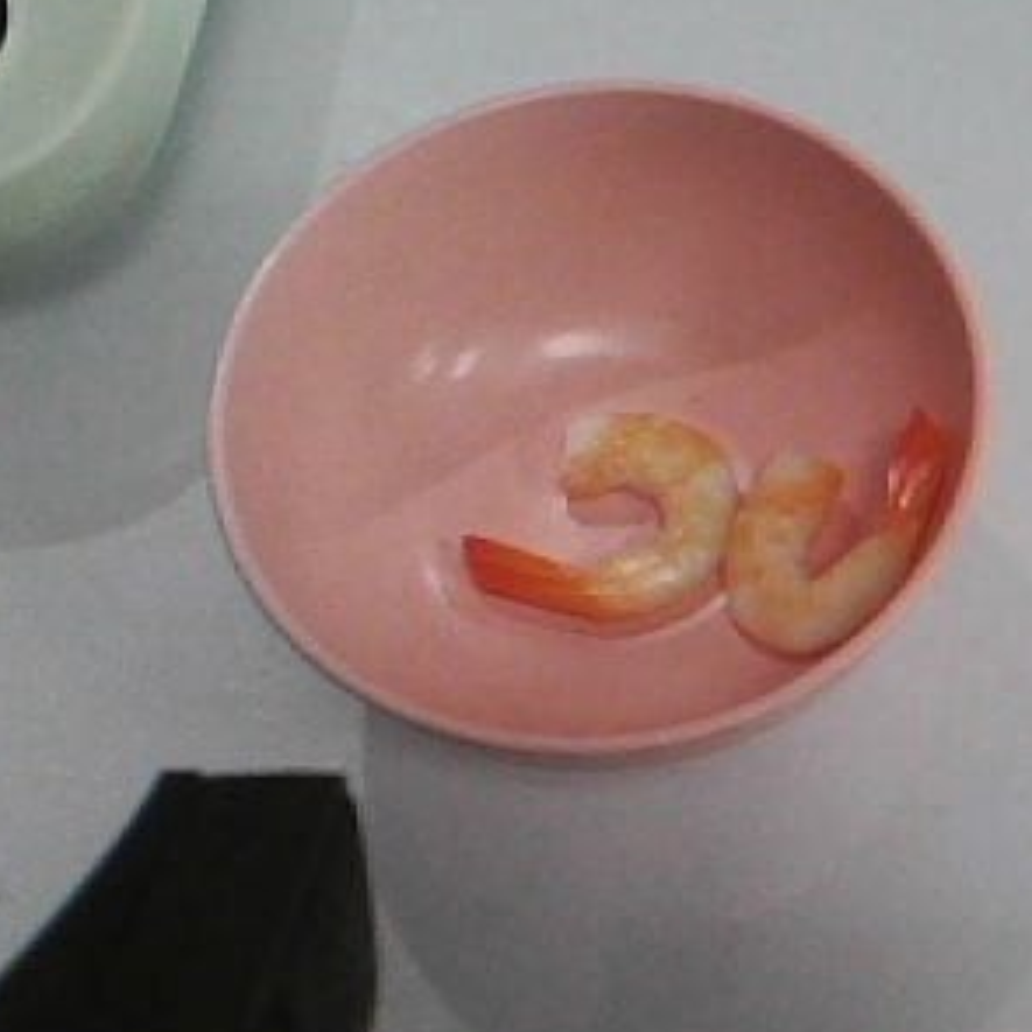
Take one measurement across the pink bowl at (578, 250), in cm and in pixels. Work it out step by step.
Real span ≈ 13.2 cm
Edge pixels: (211, 419), (981, 419)
Span in the image = 981 − 211 = 770 px
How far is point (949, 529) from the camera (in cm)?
28.0
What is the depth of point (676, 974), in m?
0.306
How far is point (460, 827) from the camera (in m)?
0.321
